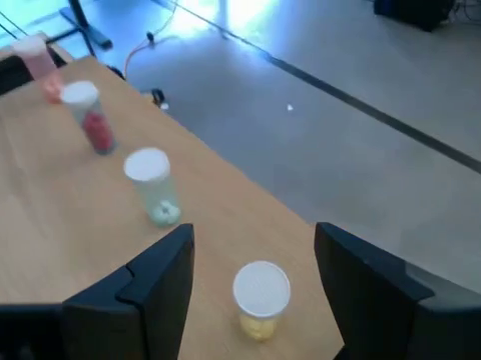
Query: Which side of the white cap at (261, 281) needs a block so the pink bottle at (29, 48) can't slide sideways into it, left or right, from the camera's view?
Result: left
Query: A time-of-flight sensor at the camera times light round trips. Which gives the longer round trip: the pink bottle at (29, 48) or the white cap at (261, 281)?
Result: the pink bottle
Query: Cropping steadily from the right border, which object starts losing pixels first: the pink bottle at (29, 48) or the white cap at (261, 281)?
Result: the white cap
